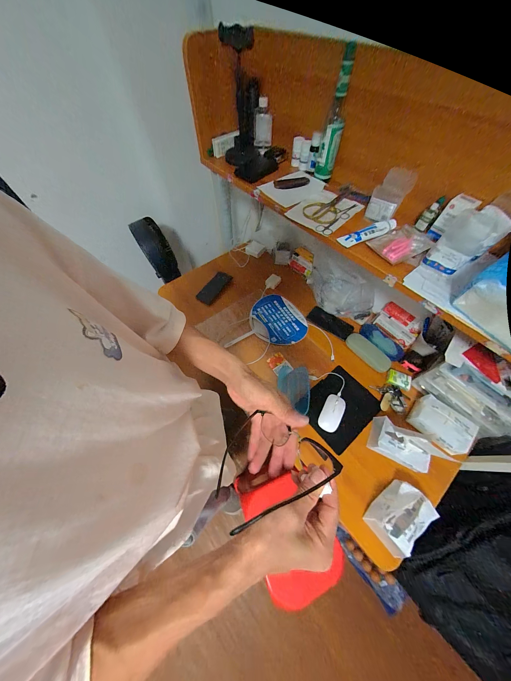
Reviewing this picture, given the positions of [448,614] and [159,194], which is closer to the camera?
[448,614]

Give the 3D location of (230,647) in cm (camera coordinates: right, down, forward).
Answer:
(-10.3, 125.9, 88.9)

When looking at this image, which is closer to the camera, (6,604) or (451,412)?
(6,604)

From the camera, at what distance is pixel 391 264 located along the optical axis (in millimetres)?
449

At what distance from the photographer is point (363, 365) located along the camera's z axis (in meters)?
0.711

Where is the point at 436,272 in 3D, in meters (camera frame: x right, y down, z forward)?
(0.356, -0.133, 0.426)

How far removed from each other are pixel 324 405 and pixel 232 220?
98.6 cm

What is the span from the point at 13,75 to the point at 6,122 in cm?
32.3

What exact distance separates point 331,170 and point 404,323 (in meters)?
0.512

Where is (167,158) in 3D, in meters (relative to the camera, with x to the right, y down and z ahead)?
(-0.339, -0.700, 0.833)

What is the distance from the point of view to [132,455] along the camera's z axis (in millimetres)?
233

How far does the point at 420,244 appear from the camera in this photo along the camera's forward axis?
1.525ft

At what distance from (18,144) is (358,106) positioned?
50.90 inches

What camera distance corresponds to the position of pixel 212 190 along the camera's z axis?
945 mm

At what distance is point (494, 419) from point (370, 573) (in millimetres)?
938

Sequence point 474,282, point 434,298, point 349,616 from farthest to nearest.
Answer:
point 349,616, point 434,298, point 474,282

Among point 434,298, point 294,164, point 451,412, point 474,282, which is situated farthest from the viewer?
point 294,164

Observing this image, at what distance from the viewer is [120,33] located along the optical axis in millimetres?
481

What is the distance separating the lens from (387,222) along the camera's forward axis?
49.0 cm

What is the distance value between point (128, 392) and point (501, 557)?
97.0 cm

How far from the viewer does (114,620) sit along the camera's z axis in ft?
0.750

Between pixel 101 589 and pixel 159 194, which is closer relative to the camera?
pixel 101 589

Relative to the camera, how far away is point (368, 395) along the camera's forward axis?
0.666 meters
